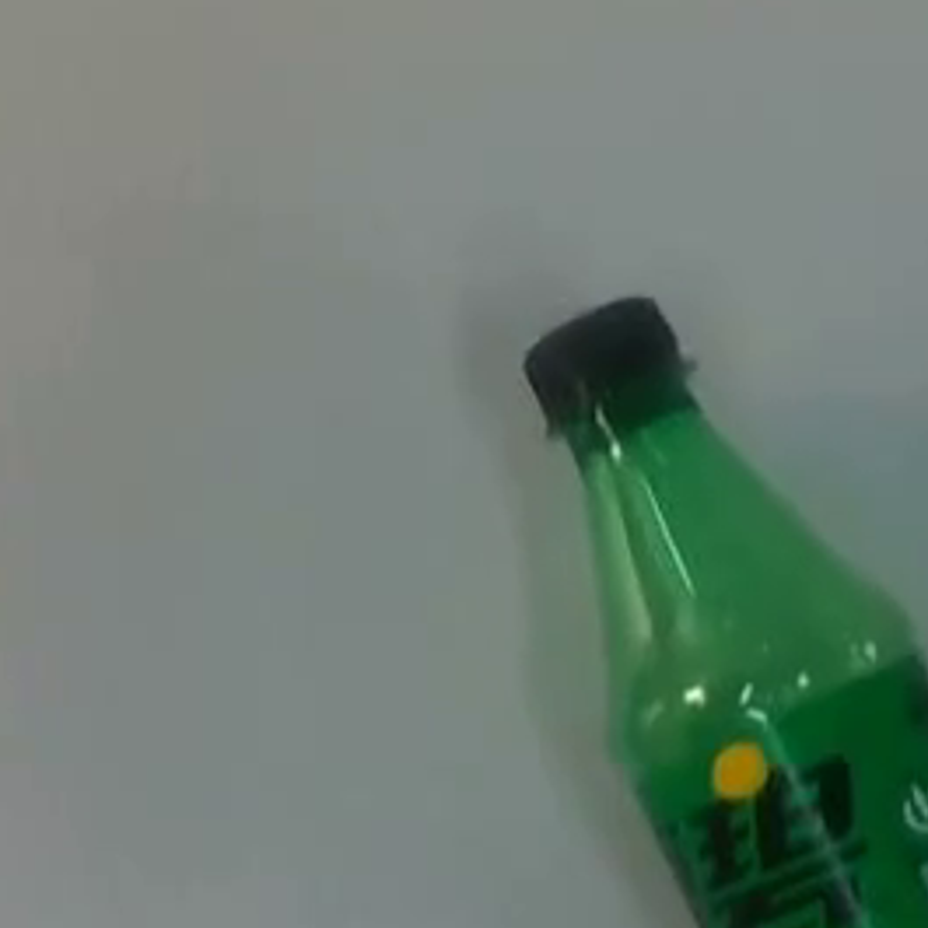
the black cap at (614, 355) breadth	1.8cm
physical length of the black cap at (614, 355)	2.9cm
